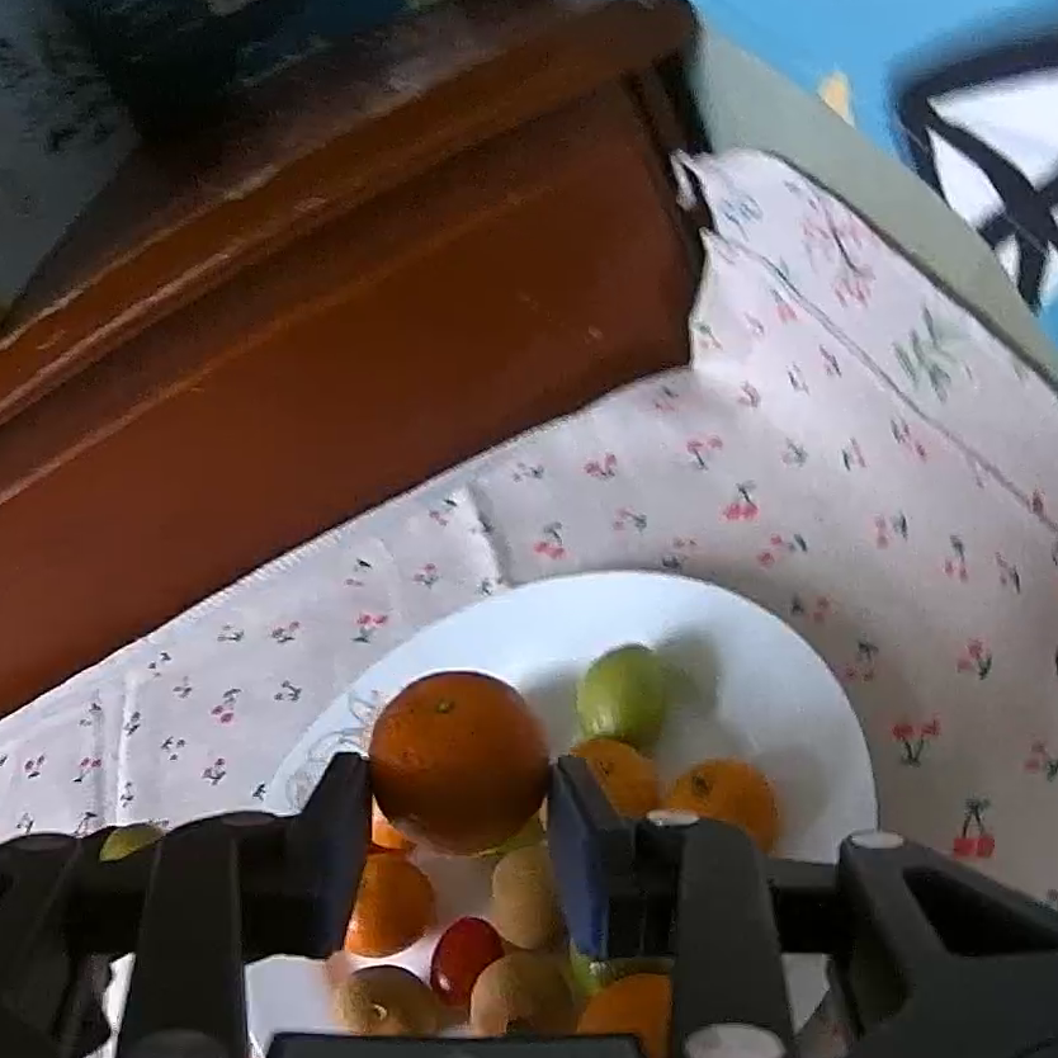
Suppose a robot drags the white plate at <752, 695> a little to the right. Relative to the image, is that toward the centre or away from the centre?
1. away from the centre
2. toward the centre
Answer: 1. away from the centre
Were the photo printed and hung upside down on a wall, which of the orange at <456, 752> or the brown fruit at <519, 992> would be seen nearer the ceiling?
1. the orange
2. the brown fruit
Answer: 2. the brown fruit
